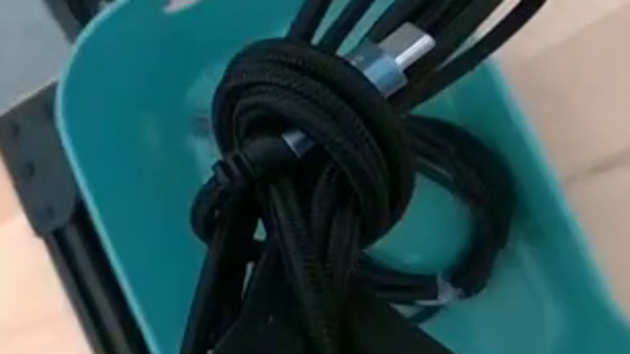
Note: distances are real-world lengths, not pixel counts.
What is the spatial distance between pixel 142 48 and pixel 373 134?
0.524ft

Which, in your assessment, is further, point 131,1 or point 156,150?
point 156,150

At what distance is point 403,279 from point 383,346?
0.621ft

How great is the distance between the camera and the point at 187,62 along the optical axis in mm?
268

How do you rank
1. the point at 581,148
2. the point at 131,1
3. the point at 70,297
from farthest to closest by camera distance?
the point at 70,297
the point at 581,148
the point at 131,1

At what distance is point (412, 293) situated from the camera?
26.2cm

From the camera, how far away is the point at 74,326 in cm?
31.4

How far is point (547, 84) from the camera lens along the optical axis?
267 millimetres

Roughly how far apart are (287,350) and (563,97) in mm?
219

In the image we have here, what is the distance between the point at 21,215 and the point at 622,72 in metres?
0.274

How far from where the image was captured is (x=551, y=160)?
0.267m

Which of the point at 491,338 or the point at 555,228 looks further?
the point at 491,338

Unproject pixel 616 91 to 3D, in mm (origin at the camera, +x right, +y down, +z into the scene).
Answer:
(112, -32, 263)

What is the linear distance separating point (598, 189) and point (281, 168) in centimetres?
19.4

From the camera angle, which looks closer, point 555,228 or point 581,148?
point 555,228

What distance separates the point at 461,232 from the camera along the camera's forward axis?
0.271 meters

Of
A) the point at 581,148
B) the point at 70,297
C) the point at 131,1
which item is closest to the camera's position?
the point at 131,1

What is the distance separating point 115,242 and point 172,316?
0.033 metres

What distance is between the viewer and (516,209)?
26.1cm

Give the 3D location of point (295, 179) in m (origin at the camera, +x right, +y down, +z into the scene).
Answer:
(-0.003, 0.000, 0.107)

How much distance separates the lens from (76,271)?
293 millimetres

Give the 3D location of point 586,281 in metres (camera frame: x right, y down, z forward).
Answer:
(0.089, 0.035, 0.227)

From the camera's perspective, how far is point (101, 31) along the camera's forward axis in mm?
223
